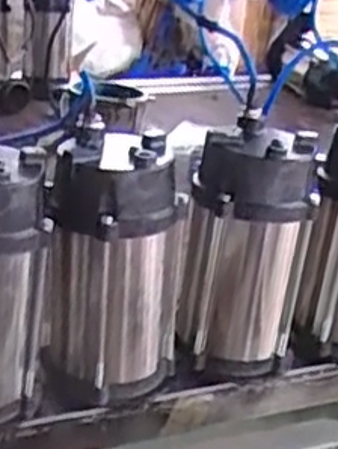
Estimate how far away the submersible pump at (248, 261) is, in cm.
96.7
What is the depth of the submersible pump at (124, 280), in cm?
90.7
